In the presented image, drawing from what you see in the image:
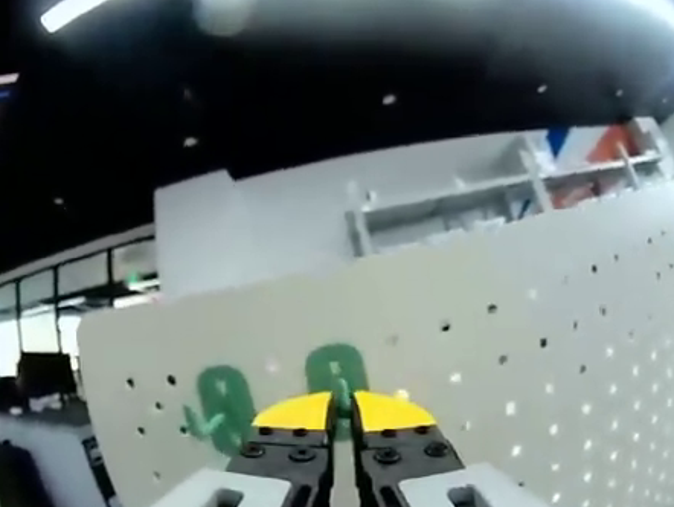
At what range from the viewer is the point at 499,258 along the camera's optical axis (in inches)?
5.71

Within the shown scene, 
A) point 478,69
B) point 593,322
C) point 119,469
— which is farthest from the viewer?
point 478,69

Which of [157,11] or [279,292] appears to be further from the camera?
[157,11]

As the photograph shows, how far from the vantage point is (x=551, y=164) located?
239.6 centimetres

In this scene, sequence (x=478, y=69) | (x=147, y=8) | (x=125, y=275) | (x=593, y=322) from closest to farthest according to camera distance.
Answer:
(x=593, y=322) → (x=147, y=8) → (x=478, y=69) → (x=125, y=275)

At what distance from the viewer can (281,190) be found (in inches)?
109.46

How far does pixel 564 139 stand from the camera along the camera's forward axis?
301.5cm

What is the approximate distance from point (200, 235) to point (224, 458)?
2.692 meters

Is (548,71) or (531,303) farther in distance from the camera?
(548,71)

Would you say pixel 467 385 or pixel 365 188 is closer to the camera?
pixel 467 385

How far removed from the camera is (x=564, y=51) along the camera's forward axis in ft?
6.230

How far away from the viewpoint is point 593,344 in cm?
13.5

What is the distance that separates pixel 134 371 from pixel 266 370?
0.069 m

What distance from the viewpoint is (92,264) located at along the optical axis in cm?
309.9

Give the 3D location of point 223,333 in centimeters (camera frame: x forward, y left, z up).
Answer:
(13.6, 5.0, -3.6)

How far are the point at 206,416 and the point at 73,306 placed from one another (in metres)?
4.316

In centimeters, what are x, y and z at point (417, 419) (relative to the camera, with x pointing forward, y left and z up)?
(8.2, -2.3, -4.7)

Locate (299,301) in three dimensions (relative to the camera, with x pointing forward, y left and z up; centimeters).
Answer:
(13.9, 1.6, -2.1)

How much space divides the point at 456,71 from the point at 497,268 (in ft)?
8.373

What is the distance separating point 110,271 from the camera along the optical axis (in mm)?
3092

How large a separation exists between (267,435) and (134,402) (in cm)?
10.1

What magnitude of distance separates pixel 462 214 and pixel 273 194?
1.704 metres

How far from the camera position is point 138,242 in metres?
3.110
